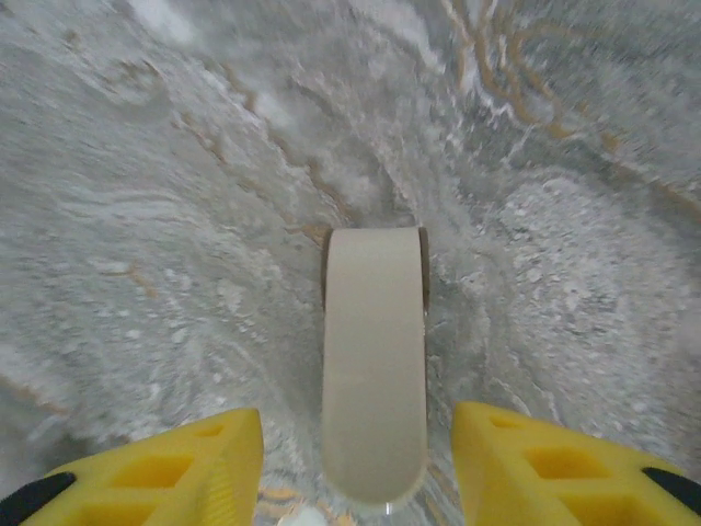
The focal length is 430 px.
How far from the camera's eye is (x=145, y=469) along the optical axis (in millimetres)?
71

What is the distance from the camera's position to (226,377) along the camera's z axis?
13.2cm

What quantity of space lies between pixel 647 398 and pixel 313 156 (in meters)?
0.121

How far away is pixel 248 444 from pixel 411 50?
0.124 metres

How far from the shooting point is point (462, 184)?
0.430 feet

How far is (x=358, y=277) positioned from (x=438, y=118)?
0.066 m

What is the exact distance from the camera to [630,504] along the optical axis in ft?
0.189

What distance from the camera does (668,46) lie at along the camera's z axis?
0.423 ft

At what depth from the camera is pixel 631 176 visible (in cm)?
12.6

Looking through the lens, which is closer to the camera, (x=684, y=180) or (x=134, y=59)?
(x=684, y=180)

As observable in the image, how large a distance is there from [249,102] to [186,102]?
0.87 inches

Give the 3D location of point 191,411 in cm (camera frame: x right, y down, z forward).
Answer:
(-5.0, 4.6, 13.2)

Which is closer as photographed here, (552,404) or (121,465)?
(121,465)

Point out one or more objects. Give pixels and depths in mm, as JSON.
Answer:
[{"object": "cream rounded flat strip", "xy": [372, 329], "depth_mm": 94}]

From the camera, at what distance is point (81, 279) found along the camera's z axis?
0.142 metres

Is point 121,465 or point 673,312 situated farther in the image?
point 673,312

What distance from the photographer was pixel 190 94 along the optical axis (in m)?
0.145

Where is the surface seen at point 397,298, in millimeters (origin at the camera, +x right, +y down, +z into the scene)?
(10, 8, 95)
